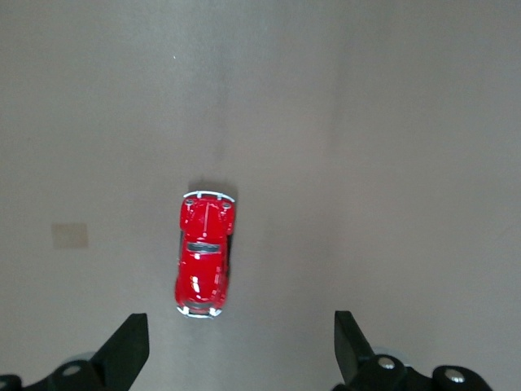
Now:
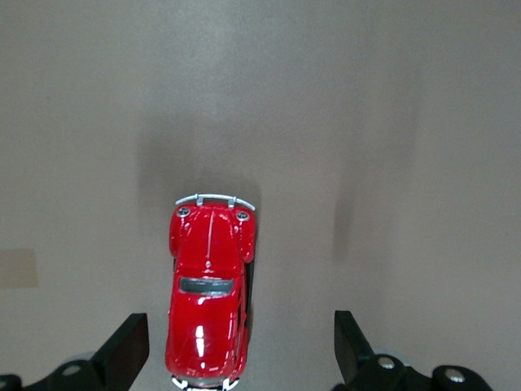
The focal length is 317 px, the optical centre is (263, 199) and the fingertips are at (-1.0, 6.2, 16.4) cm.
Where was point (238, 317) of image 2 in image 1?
[222, 268]
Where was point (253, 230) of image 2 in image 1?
[233, 214]
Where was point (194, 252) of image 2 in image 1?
[196, 227]
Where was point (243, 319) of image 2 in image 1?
[225, 269]
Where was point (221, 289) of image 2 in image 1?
[212, 250]
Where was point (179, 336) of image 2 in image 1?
[185, 279]
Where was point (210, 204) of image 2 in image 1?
[206, 198]
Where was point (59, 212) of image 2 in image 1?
[104, 199]
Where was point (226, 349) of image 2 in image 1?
[213, 288]
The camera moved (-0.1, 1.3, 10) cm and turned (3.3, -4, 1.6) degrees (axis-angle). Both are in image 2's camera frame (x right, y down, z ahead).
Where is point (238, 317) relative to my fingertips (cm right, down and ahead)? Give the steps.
Same point in image 1: (222, 268)
Lens distortion: small
Without the rotation = (222, 268) rotated by (-3.3, 4, -1.6) degrees = (246, 288)
Disparity in y = 288 - 317 = -29 px
Pixels from centre = 288 - 199 = 89 px
Depth = (focal length · move down - pixels from centre · move ahead) / disparity = (317 · 1.3 - 89 · 10) / (-29) = (412.1 - 890) / (-29) = -477.9 / (-29) = 16.5 cm
Right of the camera = (x - centre x) · depth / focal length = (238 - 263) · 16.5 / 317 = -1.3 cm
Down from the camera = (y - centre y) · depth / focal length = (317 - 199) · 16.5 / 317 = 6.1 cm
Offset = (right, down, depth) - fingertips = (-1.3, 6.1, 16.5) - (-1.0, 6.2, 16.4) = (-0.3, -0.1, 0.1) cm
Would closing now pinch that exact spot? yes
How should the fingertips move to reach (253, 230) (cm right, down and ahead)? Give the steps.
Same point in image 1: (233, 214)
Lens distortion: small
Without the rotation = (233, 214) rotated by (-3.3, 4, -1.6) degrees = (256, 233)
Disparity in x = 256 - 253 = 3 px, too small to triangulate
Estimated depth ≈ 16.9 cm
Right of the camera = (x - centre x) · depth / focal length = (253 - 263) · 16.9 / 317 = -0.5 cm
Down from the camera = (y - centre y) · depth / focal length = (230 - 199) · 16.9 / 317 = 1.7 cm
Offset = (right, down, depth) - fingertips = (-0.5, 1.7, 16.9) - (-1.0, 6.2, 16.4) = (0.5, -4.5, 0.5) cm
Would closing now pinch that exact spot? no
